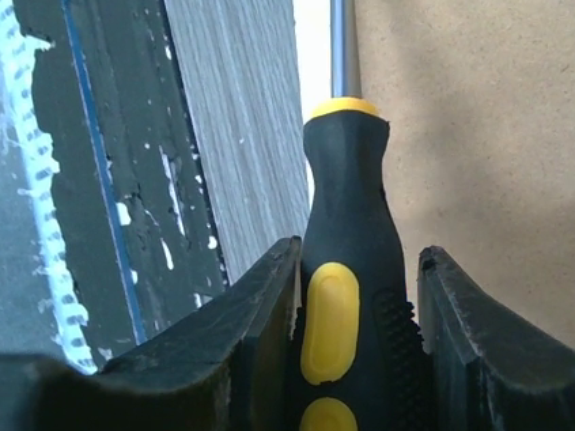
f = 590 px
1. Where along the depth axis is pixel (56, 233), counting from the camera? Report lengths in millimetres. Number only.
319
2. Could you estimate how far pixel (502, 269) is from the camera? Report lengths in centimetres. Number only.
16.1
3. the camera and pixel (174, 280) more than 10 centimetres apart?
Yes.
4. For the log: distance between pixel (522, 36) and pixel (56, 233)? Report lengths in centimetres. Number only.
25.3
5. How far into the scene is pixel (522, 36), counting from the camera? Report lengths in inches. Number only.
5.9
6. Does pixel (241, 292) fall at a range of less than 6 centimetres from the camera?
No.
